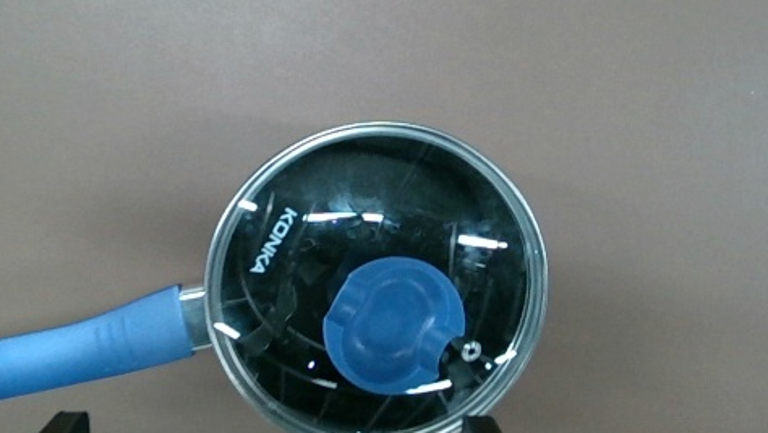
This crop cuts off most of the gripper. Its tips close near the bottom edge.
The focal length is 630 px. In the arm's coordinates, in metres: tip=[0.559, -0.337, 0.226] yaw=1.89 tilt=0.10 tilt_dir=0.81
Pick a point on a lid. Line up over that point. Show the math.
Lid: pixel (281, 263)
Going straight down, the gripper lands at: (282, 271)
Offset right in the image ~ -0.001 m
Offset up in the image ~ 0.004 m
Image right, in the arm's axes = (cos(yaw), sin(yaw)) = (cos(1.89), sin(1.89)) = (-0.314, 0.949)
Image up, in the arm's axes = (-sin(yaw), cos(yaw)) = (-0.949, -0.314)
Move = offset right * image right + offset up * image up = -0.001 * (-0.314, 0.949) + 0.004 * (-0.949, -0.314) = (-0.003, -0.002) m
Target = tip + move = (0.559, -0.337) + (-0.003, -0.002) = (0.556, -0.339) m
Length of the move = sqrt((-0.003)**2 + (-0.002)**2) = 0.004 m
Lined up before the move (within 0.02 m)? 0.004 < 0.02, so yes
